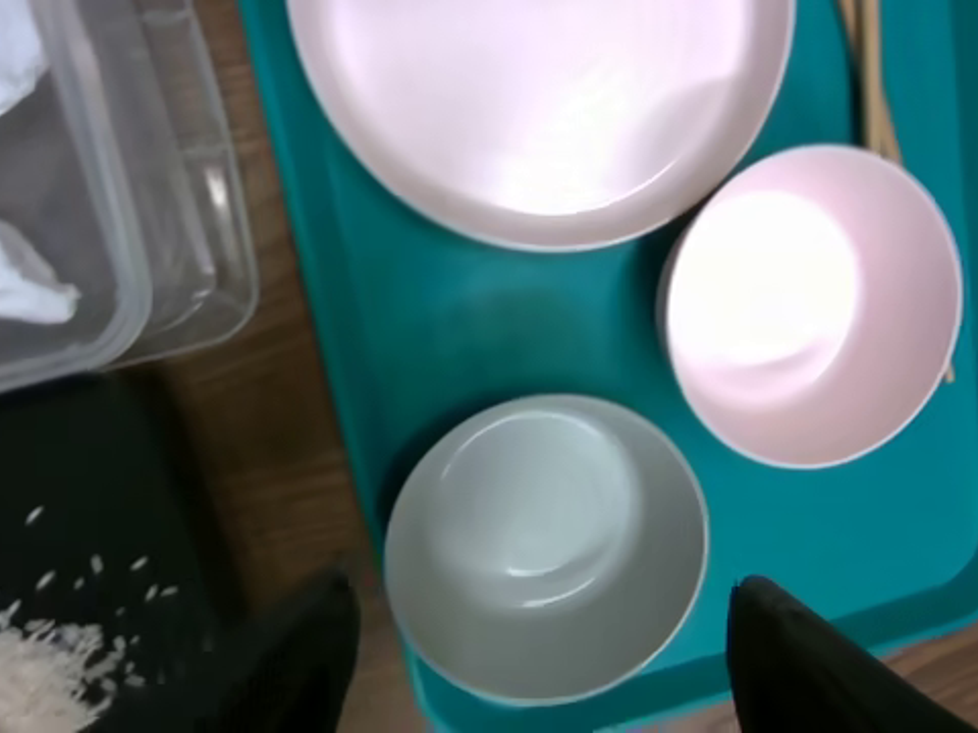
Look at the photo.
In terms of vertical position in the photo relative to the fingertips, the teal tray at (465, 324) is further up.
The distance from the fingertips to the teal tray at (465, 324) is 18.7 centimeters.
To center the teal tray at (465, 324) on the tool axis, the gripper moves 3.3 centimeters left and 3.1 centimeters down.
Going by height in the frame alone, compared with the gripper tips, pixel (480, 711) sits lower.
